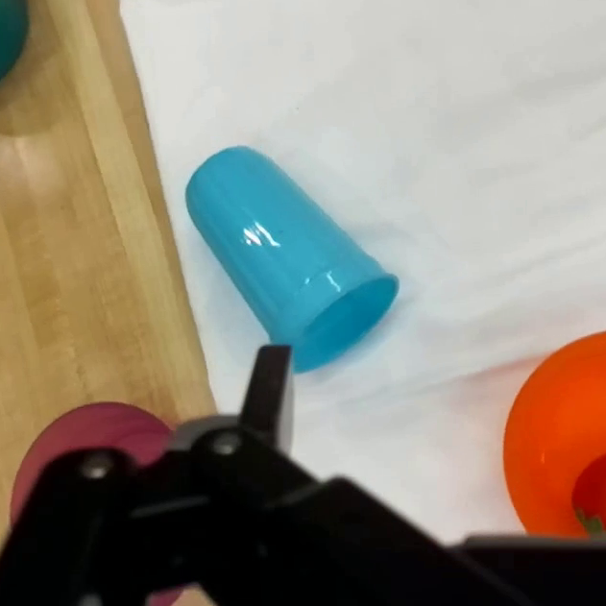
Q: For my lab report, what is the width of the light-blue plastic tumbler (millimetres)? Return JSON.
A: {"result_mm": 62}
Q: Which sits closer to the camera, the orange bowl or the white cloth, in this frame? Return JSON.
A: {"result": "orange bowl"}
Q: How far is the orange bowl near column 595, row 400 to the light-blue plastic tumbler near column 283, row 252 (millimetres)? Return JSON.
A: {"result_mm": 171}
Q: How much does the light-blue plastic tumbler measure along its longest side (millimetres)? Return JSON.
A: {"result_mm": 132}
